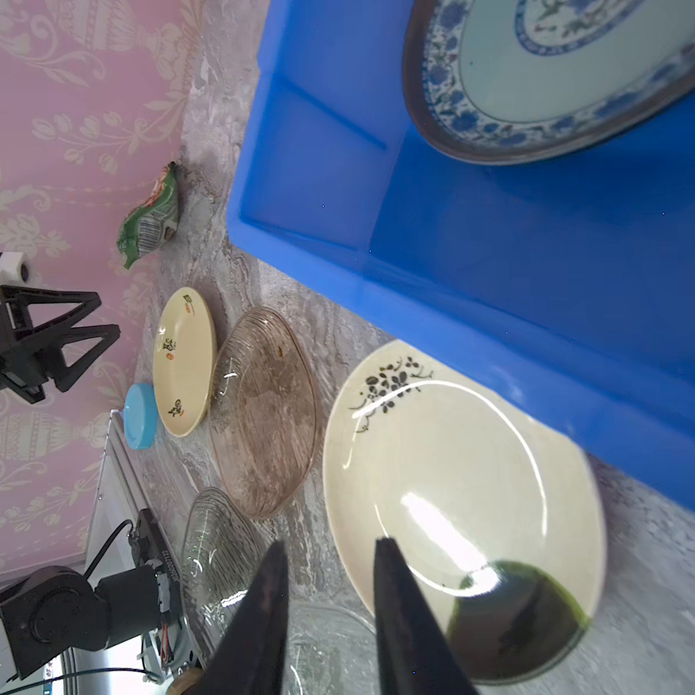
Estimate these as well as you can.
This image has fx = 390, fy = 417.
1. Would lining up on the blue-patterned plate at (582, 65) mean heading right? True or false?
True.
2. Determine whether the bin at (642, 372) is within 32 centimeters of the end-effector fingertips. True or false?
True.
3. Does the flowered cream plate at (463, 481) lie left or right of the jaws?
I'd say right.
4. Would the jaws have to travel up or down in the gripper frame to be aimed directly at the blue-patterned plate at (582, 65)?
Move the gripper up.
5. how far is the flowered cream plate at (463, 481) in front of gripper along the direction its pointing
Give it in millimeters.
85 millimeters forward.
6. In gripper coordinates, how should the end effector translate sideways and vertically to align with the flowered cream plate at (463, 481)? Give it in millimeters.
Move 70 millimeters right and 63 millimeters down.
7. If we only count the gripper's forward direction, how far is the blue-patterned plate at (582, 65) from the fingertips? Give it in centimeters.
10.7 centimeters forward.
